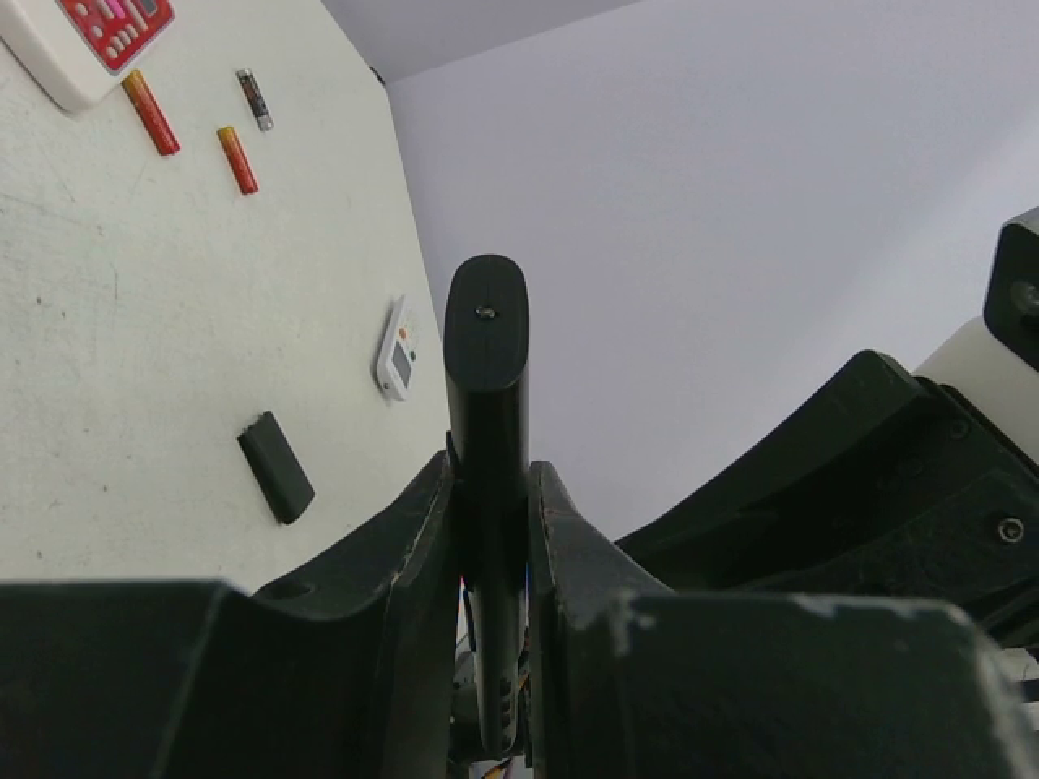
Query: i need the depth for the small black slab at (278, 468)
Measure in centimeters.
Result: 38 cm
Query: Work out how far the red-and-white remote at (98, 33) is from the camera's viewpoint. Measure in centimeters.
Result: 30 cm
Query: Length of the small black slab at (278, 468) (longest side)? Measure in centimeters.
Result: 6 cm
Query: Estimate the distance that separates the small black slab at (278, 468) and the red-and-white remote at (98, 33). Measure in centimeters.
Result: 24 cm
